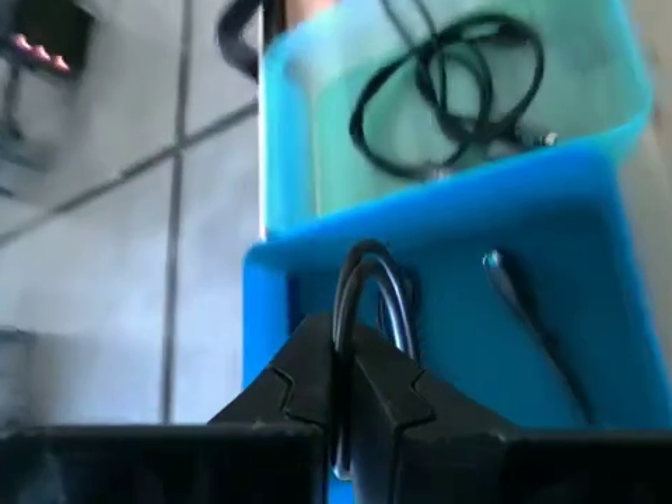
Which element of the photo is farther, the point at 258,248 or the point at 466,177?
the point at 258,248

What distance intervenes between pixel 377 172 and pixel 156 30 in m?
2.80

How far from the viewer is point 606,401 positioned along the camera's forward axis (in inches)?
10.57

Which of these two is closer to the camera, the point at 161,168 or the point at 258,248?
the point at 258,248

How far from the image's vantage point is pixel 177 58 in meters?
2.40

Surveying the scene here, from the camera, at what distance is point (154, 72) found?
2.51 meters

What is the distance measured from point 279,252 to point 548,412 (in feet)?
0.70

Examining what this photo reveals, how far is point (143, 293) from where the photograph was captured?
81.69 inches

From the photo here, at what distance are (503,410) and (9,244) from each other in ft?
12.79

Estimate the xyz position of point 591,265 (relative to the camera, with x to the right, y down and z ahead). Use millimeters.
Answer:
(155, 8, 288)

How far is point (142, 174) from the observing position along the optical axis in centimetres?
233.3

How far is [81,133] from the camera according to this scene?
289.5cm

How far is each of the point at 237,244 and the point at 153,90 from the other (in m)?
1.29

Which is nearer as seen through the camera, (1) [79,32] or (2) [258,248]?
(2) [258,248]

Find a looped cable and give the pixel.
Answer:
[367, 296]

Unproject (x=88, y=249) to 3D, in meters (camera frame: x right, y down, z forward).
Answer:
(-1.421, -0.013, 2.493)

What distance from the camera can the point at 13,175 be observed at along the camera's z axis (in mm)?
3417

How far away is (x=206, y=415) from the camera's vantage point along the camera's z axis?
166.2 cm

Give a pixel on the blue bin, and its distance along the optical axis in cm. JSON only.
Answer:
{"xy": [605, 266], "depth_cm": 28.4}
